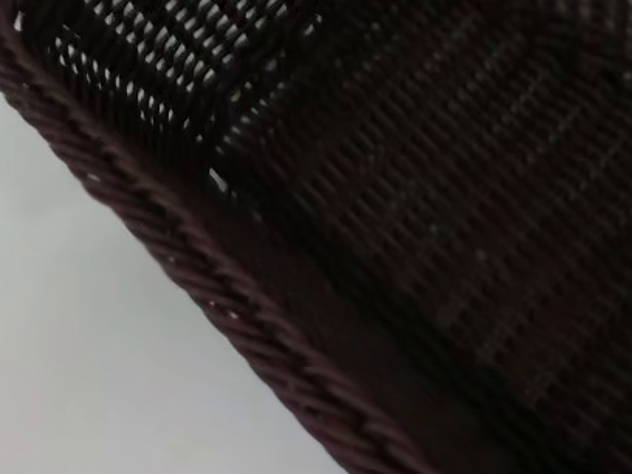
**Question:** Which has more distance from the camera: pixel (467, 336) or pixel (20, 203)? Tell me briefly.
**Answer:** From the camera's viewpoint, the farther of pixel (20, 203) and pixel (467, 336) is pixel (20, 203).

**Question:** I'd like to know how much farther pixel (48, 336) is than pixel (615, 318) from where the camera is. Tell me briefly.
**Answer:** With pixel (615, 318) set to zero depth, pixel (48, 336) sits at 71 millimetres.

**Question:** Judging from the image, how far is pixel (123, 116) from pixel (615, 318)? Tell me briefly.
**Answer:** Going straight from pixel (123, 116) to pixel (615, 318) covers 209 millimetres.

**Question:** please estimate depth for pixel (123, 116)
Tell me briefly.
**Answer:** Pixel (123, 116) lies at roughly 387 millimetres from the camera.

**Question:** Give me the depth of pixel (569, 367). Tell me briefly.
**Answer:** The estimated depth of pixel (569, 367) from the camera is 335 millimetres.

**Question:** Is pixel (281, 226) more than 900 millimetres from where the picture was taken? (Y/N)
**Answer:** N

